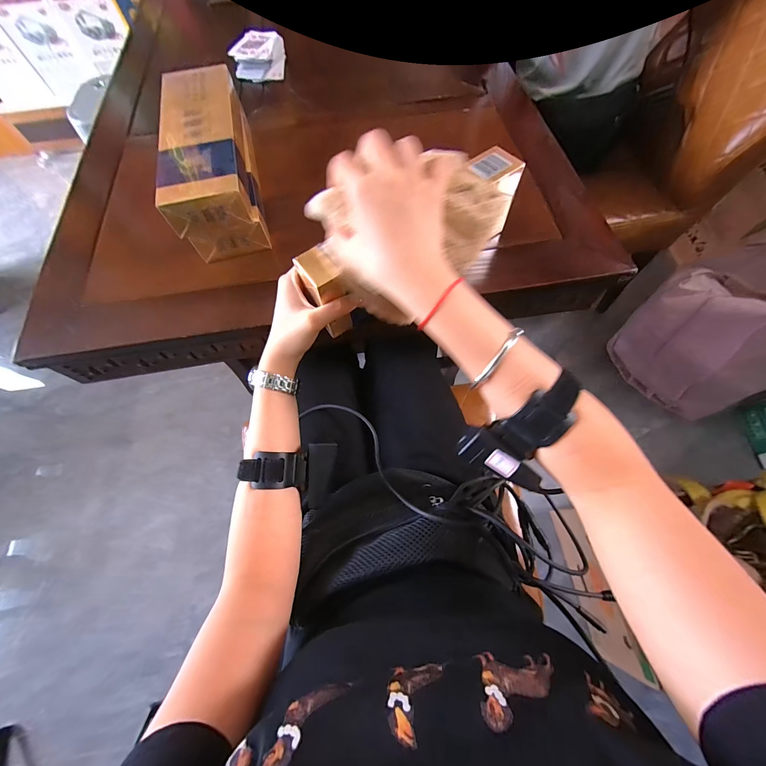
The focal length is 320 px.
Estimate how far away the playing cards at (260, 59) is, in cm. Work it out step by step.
Opposite edges: (228, 55), (286, 55)
Physical size ≈ 10.6 cm
Size in the image = 286 − 228 = 58 px
Depth = focal length × physical size ÷ size in the image = 320 × 10.6 ÷ 58 = 58.5 cm
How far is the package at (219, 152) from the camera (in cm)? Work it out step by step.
Opposite edges: (186, 69), (221, 260)
Physical size ≈ 25.7 cm
Size in the image = √((221 − 186)² + (260 − 69)²) = 194 px
Depth = focal length × physical size ÷ size in the image = 320 × 25.7 ÷ 194 = 42.4 cm
